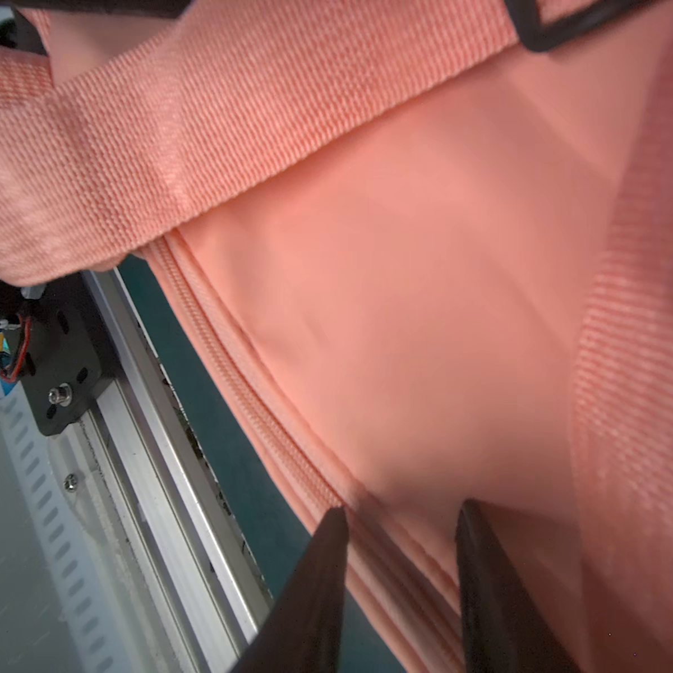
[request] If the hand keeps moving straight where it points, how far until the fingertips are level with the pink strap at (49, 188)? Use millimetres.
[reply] 44 millimetres ahead.
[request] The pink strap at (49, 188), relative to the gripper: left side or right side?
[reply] The answer is left.
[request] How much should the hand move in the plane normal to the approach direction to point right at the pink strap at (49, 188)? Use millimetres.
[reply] It's 99 millimetres to the left and 72 millimetres up.
